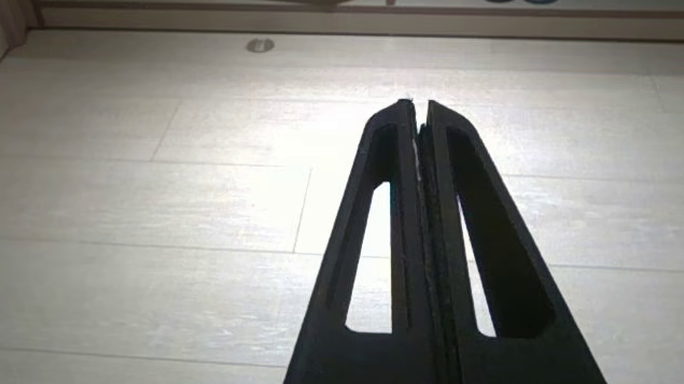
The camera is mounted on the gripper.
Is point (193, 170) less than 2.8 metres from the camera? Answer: yes
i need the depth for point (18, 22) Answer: Around 151.4 centimetres.
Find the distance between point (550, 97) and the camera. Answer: It's about 132.3 centimetres away.
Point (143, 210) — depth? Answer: About 115.1 centimetres from the camera.
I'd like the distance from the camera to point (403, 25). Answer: It's 148.8 centimetres away.
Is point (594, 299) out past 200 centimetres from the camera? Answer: no
